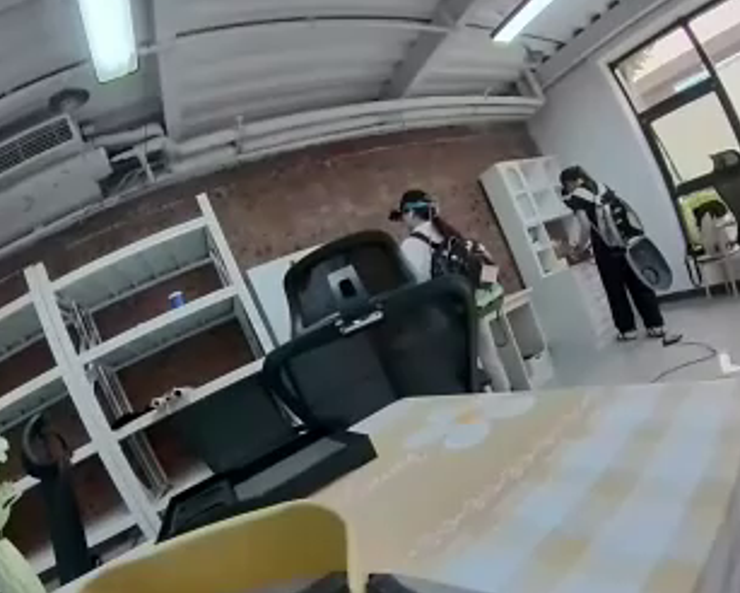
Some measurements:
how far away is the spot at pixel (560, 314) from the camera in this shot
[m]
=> about 3.11 m
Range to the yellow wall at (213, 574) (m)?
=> about 0.13 m
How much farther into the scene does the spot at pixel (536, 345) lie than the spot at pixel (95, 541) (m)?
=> about 1.26 m
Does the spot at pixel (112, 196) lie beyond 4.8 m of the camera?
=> no
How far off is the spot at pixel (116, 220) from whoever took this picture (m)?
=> about 2.33 m
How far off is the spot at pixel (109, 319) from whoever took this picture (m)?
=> about 2.12 m
